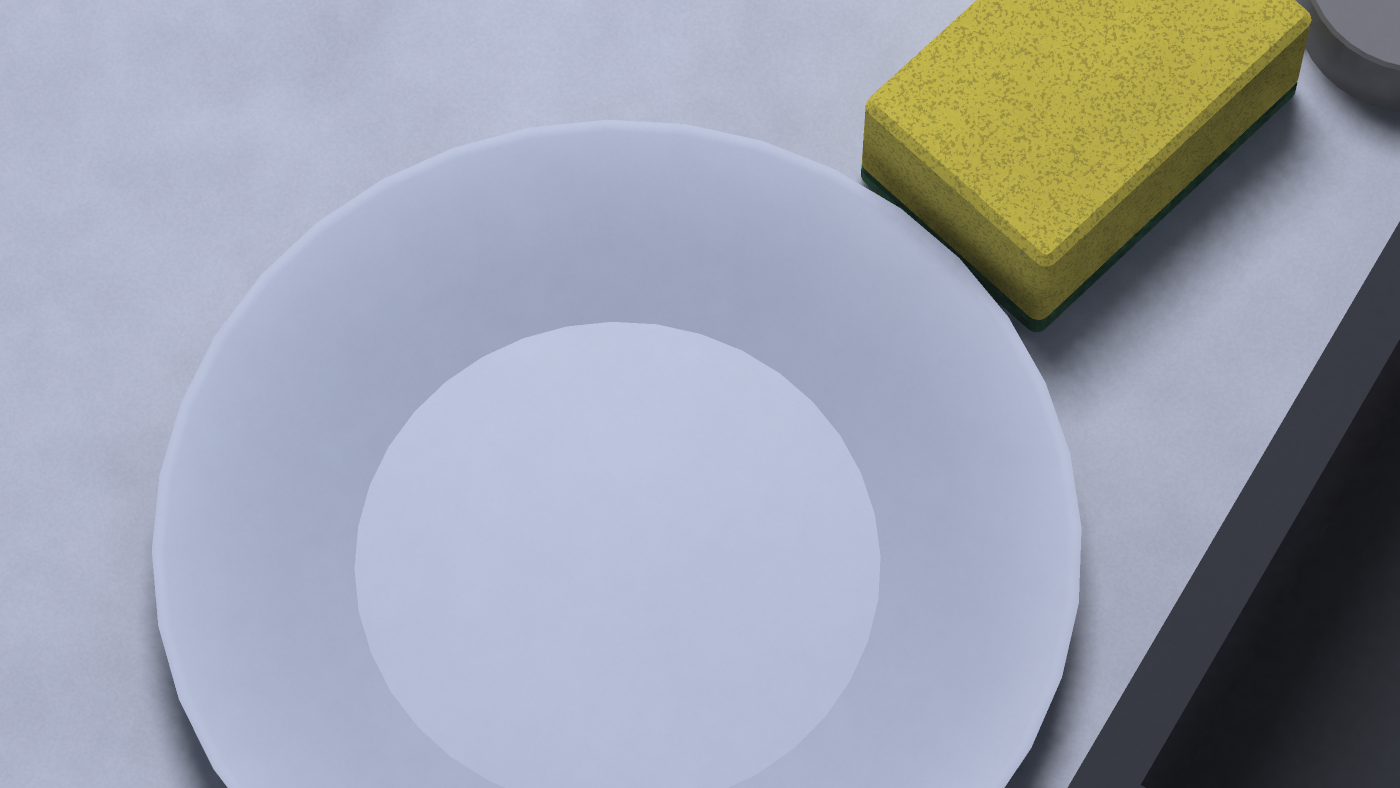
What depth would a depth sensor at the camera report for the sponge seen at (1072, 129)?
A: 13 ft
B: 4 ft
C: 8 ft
B
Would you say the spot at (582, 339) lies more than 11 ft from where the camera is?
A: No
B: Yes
A
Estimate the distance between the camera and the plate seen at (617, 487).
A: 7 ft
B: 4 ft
B
